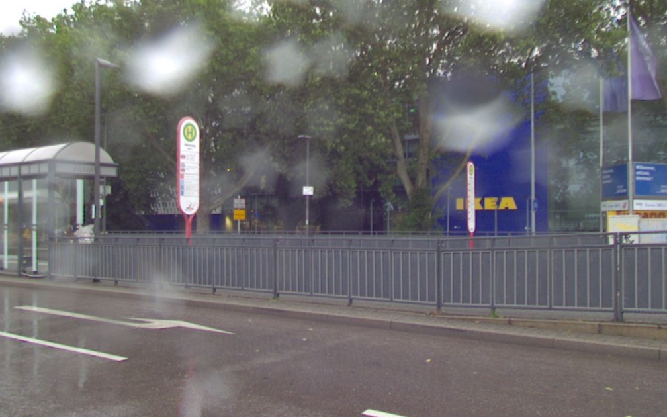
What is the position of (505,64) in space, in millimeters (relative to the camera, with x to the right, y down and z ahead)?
(7541, -6200, 29881)

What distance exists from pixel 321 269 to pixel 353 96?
22769mm

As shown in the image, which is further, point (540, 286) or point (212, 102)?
point (212, 102)

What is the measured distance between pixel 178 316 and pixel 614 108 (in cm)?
2816

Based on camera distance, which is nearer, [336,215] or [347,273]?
[347,273]

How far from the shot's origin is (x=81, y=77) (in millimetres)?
38091

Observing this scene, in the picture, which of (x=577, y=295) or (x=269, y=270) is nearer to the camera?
(x=577, y=295)

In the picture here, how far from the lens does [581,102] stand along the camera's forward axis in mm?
38108

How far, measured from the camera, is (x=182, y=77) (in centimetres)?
3905

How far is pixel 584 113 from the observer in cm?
3619

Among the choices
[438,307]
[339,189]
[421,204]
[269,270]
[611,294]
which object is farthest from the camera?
[339,189]

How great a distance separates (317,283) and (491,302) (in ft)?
8.83

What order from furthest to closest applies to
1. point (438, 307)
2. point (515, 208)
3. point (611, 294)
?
point (515, 208)
point (438, 307)
point (611, 294)

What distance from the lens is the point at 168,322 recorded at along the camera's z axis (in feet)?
38.7

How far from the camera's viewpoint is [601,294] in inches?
297

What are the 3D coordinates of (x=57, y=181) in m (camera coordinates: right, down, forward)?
(-6.27, -0.59, 14.56)

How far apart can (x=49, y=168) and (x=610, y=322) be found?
12.0m

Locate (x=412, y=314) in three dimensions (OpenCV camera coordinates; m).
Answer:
(1.02, 1.35, 8.76)

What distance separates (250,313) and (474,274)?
3385 millimetres

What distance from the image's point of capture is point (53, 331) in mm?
14093

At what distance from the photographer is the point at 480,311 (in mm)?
8548

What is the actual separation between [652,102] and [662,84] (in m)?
2.00

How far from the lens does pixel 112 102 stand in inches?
1574
